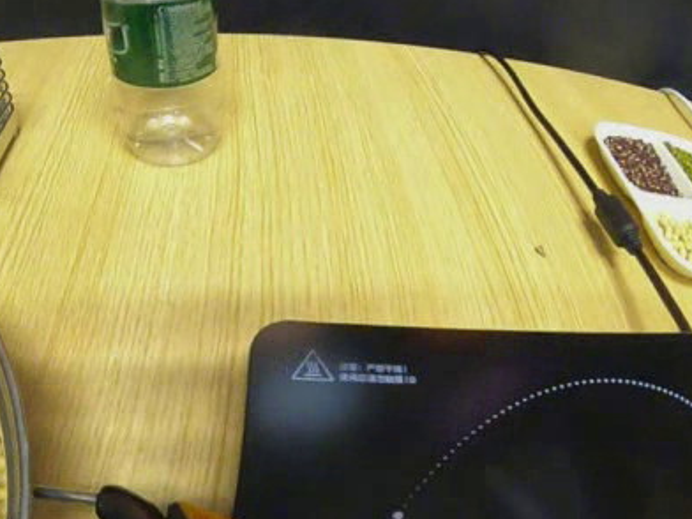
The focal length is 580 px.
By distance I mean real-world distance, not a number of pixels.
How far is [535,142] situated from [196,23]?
25.8 centimetres

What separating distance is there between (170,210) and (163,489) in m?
0.166

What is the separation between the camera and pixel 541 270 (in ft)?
1.003

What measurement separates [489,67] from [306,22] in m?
0.177

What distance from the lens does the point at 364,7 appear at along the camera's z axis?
1.589 feet

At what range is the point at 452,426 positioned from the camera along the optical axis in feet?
0.628

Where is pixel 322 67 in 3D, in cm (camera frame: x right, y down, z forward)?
(-0.7, -16.7, 43.0)

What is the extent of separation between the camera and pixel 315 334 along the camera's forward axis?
0.201 m

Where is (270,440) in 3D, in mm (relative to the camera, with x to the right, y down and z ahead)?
(-20, 63, 168)

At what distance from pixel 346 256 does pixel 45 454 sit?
0.175 metres

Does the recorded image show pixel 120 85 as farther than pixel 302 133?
No

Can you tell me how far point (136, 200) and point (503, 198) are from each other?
8.71 inches

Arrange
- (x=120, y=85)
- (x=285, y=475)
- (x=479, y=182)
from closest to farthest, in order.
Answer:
(x=285, y=475), (x=120, y=85), (x=479, y=182)

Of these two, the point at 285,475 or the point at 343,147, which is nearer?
the point at 285,475

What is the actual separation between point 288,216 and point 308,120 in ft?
0.342

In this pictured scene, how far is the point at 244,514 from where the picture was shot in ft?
0.488

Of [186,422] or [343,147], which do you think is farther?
[343,147]

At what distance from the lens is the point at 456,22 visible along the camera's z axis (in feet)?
1.638

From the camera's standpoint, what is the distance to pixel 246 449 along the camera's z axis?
6.47 inches

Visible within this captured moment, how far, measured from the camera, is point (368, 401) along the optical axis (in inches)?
7.38

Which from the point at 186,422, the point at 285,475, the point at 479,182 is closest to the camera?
the point at 285,475

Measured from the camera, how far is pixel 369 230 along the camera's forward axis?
0.304 m

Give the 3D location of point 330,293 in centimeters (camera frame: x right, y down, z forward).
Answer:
(-0.7, 1.8, 26.9)
